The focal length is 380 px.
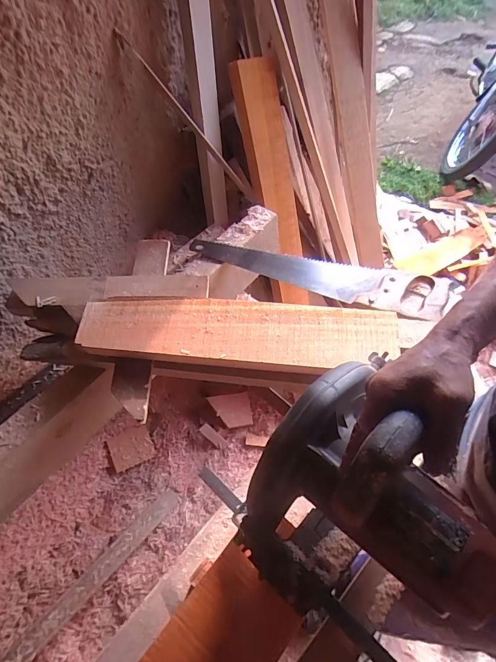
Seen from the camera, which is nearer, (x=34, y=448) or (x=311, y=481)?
(x=311, y=481)

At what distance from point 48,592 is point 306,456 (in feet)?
3.420

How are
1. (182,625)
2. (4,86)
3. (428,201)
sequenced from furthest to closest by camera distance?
1. (428,201)
2. (4,86)
3. (182,625)

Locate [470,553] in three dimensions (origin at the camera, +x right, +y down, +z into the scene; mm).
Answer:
(185, 185, 317)

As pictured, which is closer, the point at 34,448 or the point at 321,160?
the point at 34,448

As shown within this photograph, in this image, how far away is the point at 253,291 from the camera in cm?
108.4

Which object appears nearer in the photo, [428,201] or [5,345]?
[5,345]

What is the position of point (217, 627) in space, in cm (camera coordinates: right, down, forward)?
(-3.4, 32.7, 42.1)

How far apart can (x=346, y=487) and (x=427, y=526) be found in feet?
0.280

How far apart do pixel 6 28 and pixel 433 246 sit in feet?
5.077

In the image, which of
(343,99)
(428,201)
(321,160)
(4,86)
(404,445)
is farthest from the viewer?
(428,201)

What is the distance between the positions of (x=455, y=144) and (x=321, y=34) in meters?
1.392

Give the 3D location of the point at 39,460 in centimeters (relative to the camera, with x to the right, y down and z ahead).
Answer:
(-35.6, 22.1, 65.0)

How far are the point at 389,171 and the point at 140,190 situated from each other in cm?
183.3

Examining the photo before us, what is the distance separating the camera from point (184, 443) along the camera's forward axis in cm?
126.8

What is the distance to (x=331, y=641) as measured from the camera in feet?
1.269

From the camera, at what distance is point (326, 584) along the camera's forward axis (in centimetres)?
40.9

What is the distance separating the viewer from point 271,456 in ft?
1.190

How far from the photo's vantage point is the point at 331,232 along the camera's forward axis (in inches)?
49.98

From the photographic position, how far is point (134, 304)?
637 millimetres

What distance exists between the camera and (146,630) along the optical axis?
1.571ft

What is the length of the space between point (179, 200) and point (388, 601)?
938 mm

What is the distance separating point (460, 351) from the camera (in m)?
0.333
